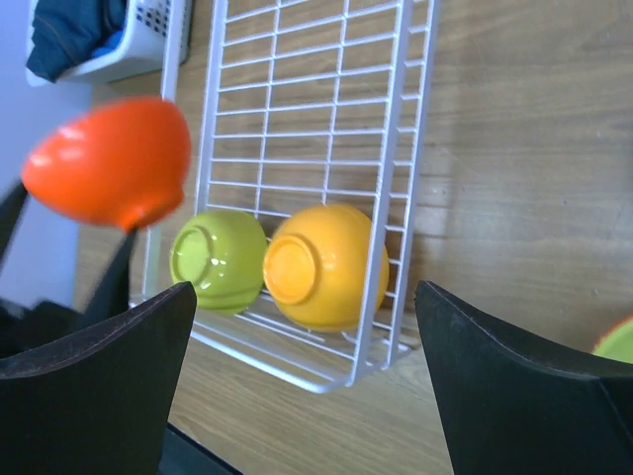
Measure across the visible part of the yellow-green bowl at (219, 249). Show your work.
Physical size ~ 9.5 cm
Edges: (212, 308), (222, 211)
Size in pixels = sqrt((222 - 212)**2 + (308 - 211)**2) = 98 px
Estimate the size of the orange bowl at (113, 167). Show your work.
Physical size ~ 9.7 cm
Edges: (34, 196), (189, 144)
Size in pixels = sqrt((189 - 34)**2 + (196 - 144)**2) = 163 px
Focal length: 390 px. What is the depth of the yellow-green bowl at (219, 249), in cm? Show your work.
Distance from the camera = focal length * physical size / size in pixels = 390 * 9.5 / 98 = 37.8 cm
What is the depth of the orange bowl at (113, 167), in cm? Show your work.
Distance from the camera = focal length * physical size / size in pixels = 390 * 9.7 / 163 = 23.2 cm
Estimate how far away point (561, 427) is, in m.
0.060
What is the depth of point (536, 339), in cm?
8.6
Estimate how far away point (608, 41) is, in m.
0.268
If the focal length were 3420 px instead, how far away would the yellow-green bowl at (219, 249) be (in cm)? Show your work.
Distance from the camera = focal length * physical size / size in pixels = 3420 * 9.5 / 98 = 331.5 cm
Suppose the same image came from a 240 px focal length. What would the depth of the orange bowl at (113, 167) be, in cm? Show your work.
Distance from the camera = focal length * physical size / size in pixels = 240 * 9.7 / 163 = 14.3 cm
